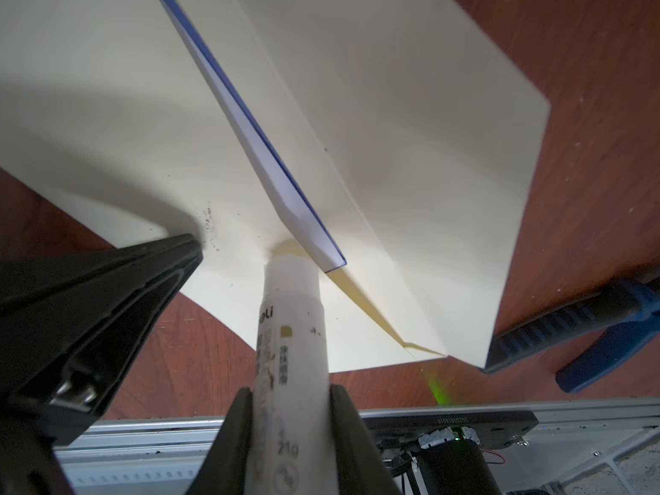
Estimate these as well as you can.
Q: Does the spot at pixel (99,241) or the spot at pixel (598,377) sit farther from the camera?
A: spot at pixel (598,377)
Q: In this picture, how far from the camera is the spot at pixel (133,66)? In cm, please. Leave out the unit.
A: 8.9
Q: Please report the distance between the lens and the spot at pixel (194,269). In cm, please. Leave out the unit.
A: 13.6
Q: Which of the spot at pixel (328,193) and the spot at pixel (174,146) is at the front, depth-wise?
A: spot at pixel (174,146)
Q: Is the separation between the spot at pixel (420,16) and the camera under 20 cm?
A: yep
Q: How far is the spot at pixel (598,377) to the spot at pixel (174,146)? In cm, please. Leave out the unit.
A: 34.9
Q: How far is the spot at pixel (194,269) to the spot at pixel (133,66)? In cm, please. Leave out the unit.
A: 8.3
